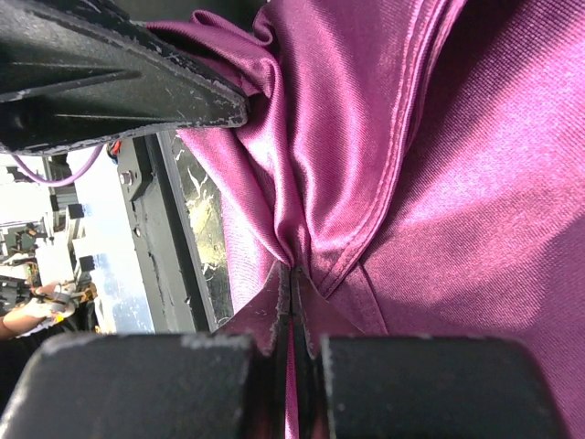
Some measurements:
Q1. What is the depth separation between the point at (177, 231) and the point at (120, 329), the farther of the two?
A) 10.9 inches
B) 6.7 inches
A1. A

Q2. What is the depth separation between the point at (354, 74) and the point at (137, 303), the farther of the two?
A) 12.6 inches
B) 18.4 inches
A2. A

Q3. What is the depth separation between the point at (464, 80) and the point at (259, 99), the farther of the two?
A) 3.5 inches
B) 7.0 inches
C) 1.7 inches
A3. C

